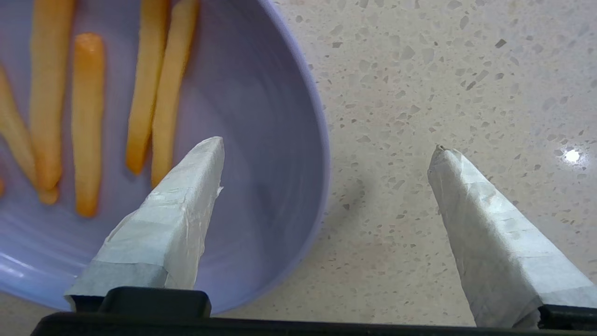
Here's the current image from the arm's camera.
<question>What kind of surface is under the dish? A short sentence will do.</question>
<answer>It is a pale, speckled surface like a stone countertop.</answer>
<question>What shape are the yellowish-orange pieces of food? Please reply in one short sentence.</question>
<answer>They are long, thin sticks.</answer>
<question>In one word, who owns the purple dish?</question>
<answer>Unknown</answer>
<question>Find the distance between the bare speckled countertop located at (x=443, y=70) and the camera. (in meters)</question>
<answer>0.123 meters</answer>
